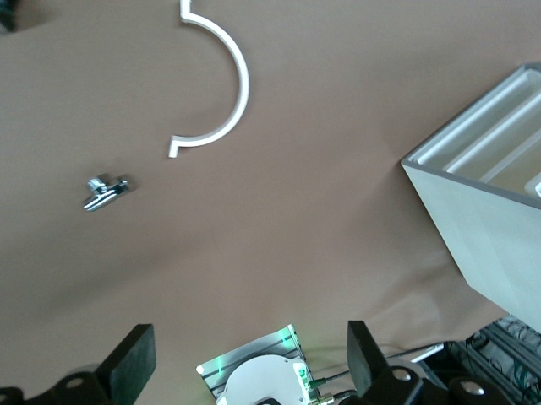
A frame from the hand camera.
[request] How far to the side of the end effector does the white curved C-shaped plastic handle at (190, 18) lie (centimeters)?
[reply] Left 9.0 cm.
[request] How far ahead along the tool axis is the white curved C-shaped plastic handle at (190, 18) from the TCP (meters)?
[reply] Approx. 0.256 m.
